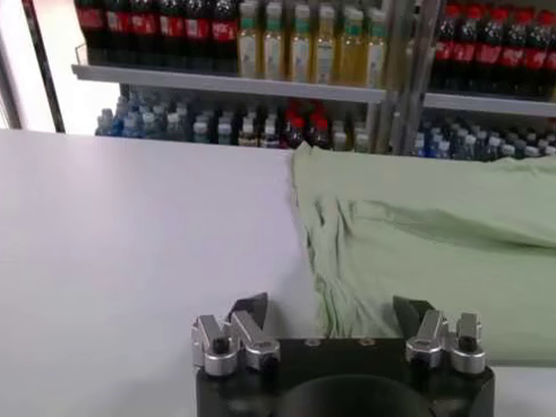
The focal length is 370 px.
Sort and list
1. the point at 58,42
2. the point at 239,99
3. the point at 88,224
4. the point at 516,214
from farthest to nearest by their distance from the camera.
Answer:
the point at 58,42 → the point at 239,99 → the point at 516,214 → the point at 88,224

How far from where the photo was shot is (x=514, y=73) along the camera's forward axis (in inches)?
40.95

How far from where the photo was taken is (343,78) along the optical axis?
1073mm

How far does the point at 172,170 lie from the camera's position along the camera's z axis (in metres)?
0.376

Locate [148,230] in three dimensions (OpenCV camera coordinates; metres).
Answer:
(-0.095, 0.017, 0.287)

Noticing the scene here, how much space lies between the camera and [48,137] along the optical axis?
0.430 metres

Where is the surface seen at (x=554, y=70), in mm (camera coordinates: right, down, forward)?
(812, -404, 1029)

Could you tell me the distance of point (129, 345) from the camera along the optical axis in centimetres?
19.9

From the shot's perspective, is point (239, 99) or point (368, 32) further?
point (239, 99)

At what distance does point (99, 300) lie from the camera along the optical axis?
8.87 inches

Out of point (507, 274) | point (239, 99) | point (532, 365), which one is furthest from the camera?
point (239, 99)

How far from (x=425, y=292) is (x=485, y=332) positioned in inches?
1.65

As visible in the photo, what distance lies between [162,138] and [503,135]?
1.146 metres

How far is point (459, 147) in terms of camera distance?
115.0 centimetres

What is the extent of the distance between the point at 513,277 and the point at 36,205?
36.7cm

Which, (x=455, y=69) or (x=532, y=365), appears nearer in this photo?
(x=532, y=365)

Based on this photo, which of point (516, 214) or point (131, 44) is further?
point (131, 44)

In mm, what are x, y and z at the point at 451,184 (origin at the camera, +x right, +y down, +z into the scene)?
(182, -26, 378)

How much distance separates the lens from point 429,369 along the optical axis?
6.06 inches

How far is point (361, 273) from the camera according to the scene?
9.87 inches

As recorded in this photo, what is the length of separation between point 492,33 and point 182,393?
1.194 metres

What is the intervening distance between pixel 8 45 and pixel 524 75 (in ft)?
6.591

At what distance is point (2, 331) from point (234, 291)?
0.397ft
